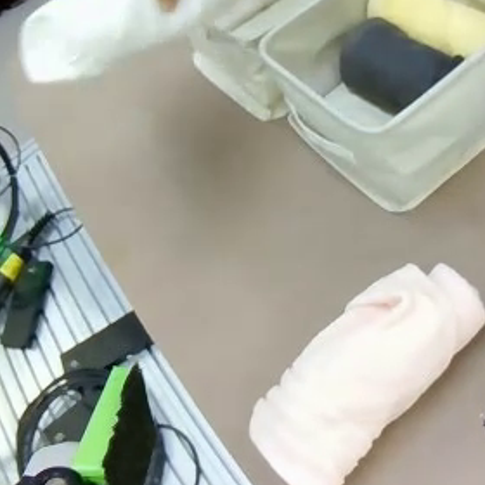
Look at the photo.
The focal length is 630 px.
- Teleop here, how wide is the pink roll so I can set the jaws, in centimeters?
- The pink roll: about 10 cm.
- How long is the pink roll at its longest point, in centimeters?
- 24 cm or so.
